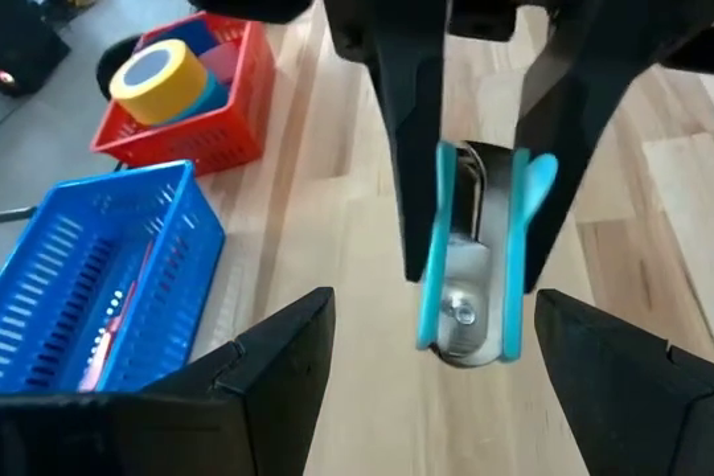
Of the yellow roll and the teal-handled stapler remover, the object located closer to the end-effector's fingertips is the teal-handled stapler remover.
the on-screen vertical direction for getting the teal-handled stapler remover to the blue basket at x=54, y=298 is down
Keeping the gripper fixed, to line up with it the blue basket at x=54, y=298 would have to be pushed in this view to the right.
